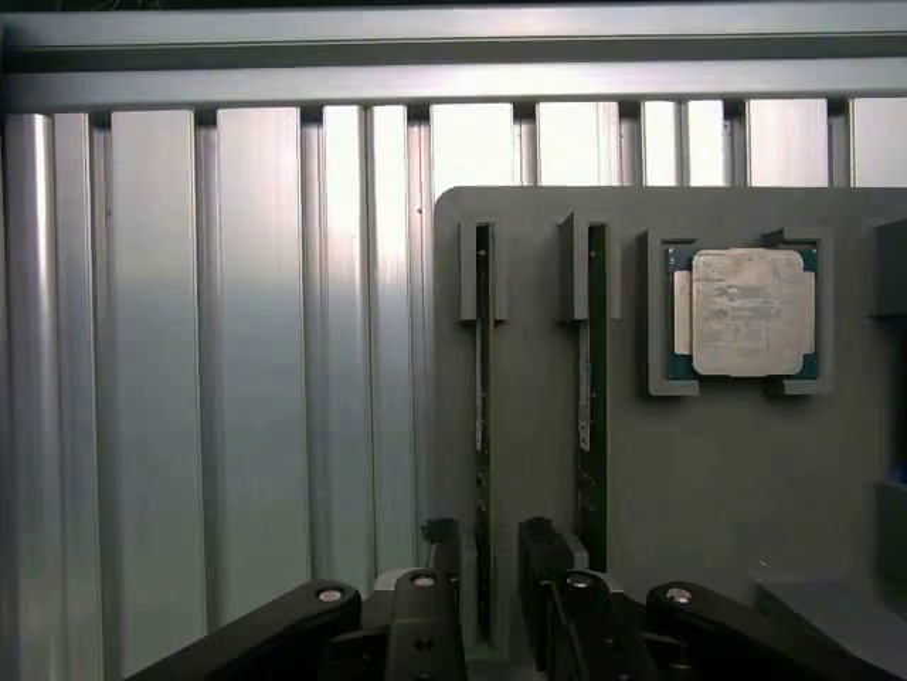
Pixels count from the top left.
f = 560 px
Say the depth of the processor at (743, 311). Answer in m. approx. 0.187 m
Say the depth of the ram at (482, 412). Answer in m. approx. 0.188 m
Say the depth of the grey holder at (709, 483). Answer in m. approx. 0.201 m
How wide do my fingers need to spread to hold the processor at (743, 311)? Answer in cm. approx. 4.8 cm
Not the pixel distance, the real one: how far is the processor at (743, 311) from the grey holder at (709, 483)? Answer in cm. approx. 6.3 cm
